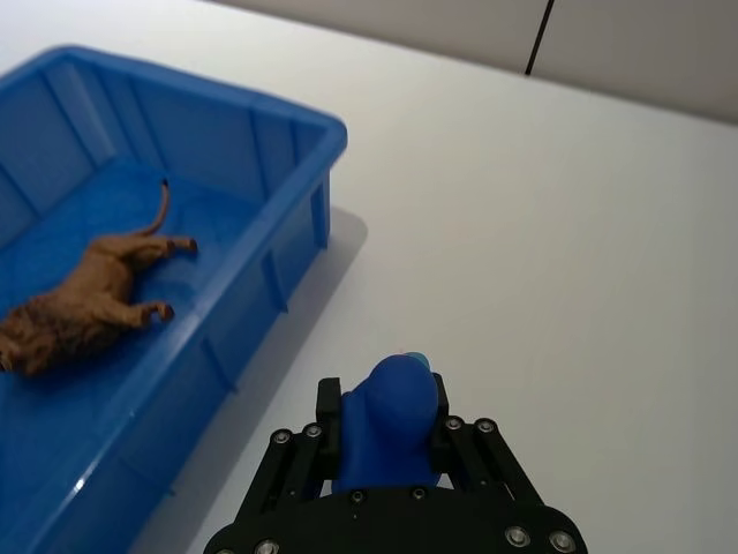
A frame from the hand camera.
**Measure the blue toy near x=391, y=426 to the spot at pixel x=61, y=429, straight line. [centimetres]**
15 centimetres

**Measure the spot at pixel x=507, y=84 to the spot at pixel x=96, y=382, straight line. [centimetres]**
36 centimetres

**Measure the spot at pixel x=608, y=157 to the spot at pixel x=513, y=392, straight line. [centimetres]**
21 centimetres

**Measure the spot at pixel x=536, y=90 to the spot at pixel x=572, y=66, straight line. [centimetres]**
4 centimetres

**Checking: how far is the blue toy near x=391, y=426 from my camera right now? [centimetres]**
15 centimetres

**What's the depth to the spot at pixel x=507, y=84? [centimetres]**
37 centimetres

